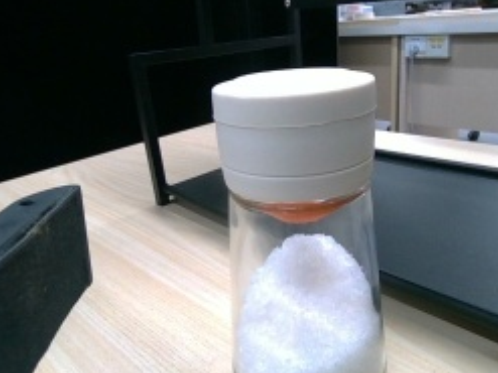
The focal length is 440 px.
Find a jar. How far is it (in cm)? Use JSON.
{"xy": [291, 113], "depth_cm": 13.2}
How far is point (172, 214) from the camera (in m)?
0.40
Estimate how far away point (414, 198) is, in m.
0.36
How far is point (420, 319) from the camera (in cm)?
23.6
